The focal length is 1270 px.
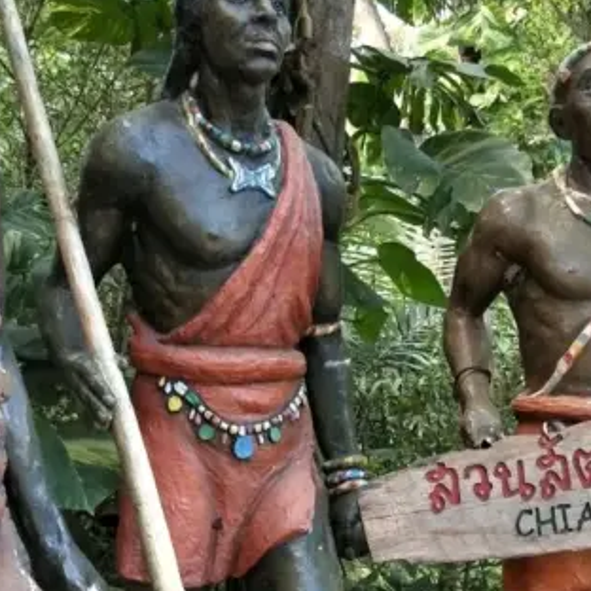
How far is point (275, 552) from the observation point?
2.67 m

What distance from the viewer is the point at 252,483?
2707 millimetres

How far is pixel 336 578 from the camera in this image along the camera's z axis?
8.91 feet

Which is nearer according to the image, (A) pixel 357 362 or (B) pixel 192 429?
(B) pixel 192 429

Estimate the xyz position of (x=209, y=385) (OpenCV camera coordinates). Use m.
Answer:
(-0.18, 0.19, 2.69)

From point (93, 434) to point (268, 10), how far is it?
127 cm

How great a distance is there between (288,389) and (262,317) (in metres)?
0.18

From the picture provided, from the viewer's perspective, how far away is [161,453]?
2.69 metres

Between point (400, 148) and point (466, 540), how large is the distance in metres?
1.25

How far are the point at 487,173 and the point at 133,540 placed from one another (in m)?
1.46

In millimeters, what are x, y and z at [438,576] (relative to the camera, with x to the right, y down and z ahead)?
(484, 953, 4240)

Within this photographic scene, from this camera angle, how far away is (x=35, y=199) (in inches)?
153

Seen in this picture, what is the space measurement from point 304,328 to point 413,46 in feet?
10.6

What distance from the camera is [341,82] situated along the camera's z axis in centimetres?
346

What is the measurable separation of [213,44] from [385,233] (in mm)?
1862

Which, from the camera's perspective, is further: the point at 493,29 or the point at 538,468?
the point at 493,29

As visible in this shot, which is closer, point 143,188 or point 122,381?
point 122,381

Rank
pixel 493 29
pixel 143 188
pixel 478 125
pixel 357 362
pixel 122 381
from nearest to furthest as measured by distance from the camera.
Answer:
pixel 122 381 → pixel 143 188 → pixel 478 125 → pixel 357 362 → pixel 493 29

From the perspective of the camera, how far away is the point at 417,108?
4269 mm

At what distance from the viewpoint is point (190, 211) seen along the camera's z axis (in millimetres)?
2650

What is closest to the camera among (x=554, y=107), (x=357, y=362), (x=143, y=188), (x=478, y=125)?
(x=143, y=188)

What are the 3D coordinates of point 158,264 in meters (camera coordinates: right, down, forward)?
(-0.29, -0.07, 2.72)

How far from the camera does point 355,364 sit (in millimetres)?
5275
